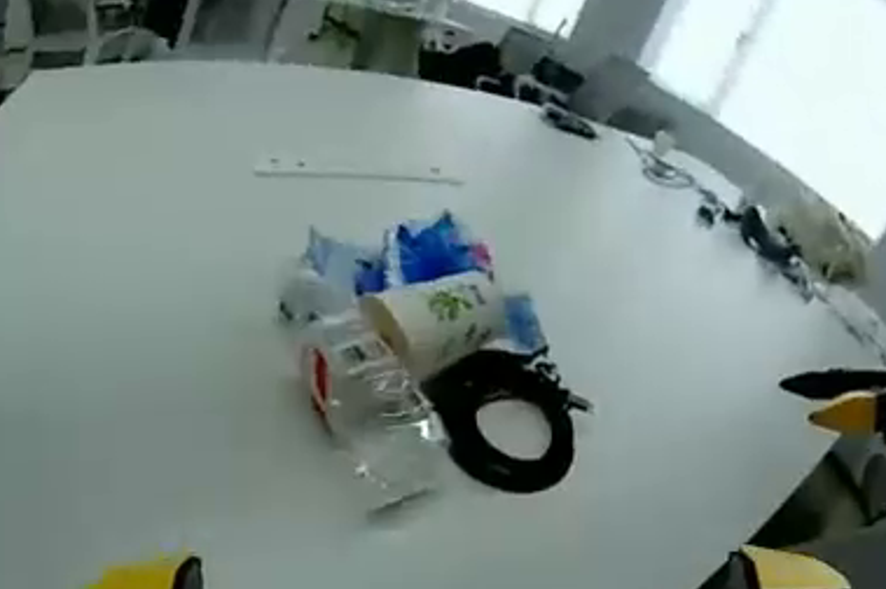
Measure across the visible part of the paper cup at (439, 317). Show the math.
Physical size ≈ 5.3 cm
Edge pixels: (421, 284), (461, 356)
Size in pixels = √((461 − 421)² + (356 − 284)²) = 82 px
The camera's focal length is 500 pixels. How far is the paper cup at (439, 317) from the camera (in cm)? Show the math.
Distance = focal length × physical size / size in pixels = 500 × 5.3 / 82 = 32.3 cm
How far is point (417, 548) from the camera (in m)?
0.271
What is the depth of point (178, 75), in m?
0.737
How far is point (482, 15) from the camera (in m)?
3.487
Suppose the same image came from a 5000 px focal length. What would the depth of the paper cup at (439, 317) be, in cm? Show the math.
Distance = focal length × physical size / size in pixels = 5000 × 5.3 / 82 = 323.2 cm
